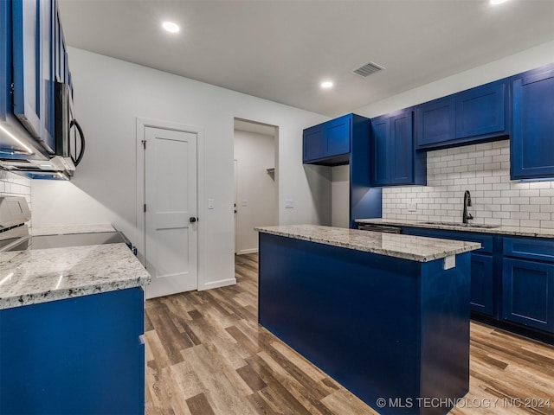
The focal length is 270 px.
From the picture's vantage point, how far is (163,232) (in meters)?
3.35

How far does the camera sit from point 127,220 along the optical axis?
310cm

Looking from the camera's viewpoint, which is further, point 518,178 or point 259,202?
point 259,202

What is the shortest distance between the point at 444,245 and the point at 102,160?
333 centimetres

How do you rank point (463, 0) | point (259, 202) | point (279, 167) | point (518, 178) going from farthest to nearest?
point (259, 202), point (279, 167), point (518, 178), point (463, 0)

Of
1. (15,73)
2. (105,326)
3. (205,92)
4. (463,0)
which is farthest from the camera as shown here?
(205,92)

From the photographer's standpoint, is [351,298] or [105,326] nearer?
[105,326]

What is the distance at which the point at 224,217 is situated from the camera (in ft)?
12.5

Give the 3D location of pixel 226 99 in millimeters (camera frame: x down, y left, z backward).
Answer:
(-1540, 724, -3814)

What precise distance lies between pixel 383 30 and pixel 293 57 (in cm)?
96

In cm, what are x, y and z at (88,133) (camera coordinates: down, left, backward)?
(-81, 205, -290)

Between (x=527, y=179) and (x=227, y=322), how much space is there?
331cm

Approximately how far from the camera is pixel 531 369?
6.29 feet

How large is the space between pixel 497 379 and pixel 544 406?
248mm

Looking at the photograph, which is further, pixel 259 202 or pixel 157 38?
pixel 259 202

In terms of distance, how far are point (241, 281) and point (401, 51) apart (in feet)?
11.7

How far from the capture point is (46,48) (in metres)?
1.01

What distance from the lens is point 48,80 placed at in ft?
3.43

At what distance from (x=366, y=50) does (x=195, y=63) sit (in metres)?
1.94

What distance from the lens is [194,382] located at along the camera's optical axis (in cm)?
180

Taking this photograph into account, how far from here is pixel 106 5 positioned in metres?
2.21

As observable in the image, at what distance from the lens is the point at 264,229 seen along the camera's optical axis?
244 centimetres

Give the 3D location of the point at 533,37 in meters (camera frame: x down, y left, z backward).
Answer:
(-1.68, -2.53, -2.63)
